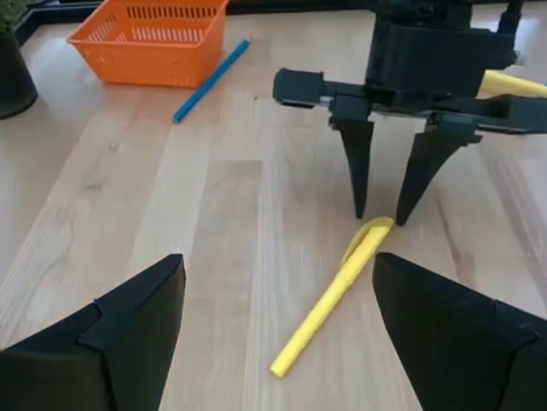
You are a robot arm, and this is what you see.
### Which edge of the photo, right or left, is the yellow stick at <368, 238> nearer to?
right

### If someone wants to set a spoon beside the yellow stick at <368, 238> on the side opposite the gripper, which side, left or right, in the camera's view should they use?
right

### Treating the picture as a map oriented with south at the top, which is further south: the yellow stick at <368, 238> or the blue stick at <200, 92>?
the blue stick

### From the camera's point of view, which way should the gripper move to reach the blue stick at <200, 92>, right or left?
left

